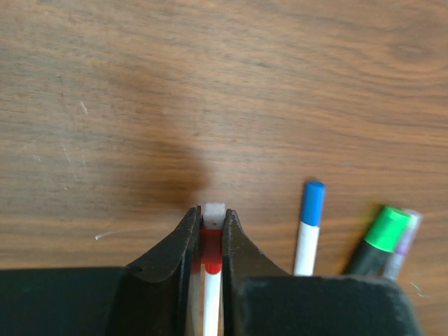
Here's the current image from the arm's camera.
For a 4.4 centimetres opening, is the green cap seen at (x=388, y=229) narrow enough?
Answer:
yes
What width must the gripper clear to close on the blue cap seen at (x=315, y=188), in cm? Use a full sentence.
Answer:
Measured across, the blue cap seen at (x=315, y=188) comes to 1.3 centimetres.
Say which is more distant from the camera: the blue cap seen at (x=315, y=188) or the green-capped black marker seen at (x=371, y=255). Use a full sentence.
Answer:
Ranking the blue cap seen at (x=315, y=188) and the green-capped black marker seen at (x=371, y=255) by depth, the farther comes out as the green-capped black marker.
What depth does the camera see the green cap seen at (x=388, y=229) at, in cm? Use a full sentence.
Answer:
The distance from the camera to the green cap seen at (x=388, y=229) is 21.0 centimetres.
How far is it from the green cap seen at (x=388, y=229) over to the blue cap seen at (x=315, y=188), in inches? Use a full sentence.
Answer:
In the real scene, the green cap seen at (x=388, y=229) and the blue cap seen at (x=315, y=188) are separated by 3.0 inches, point to point.
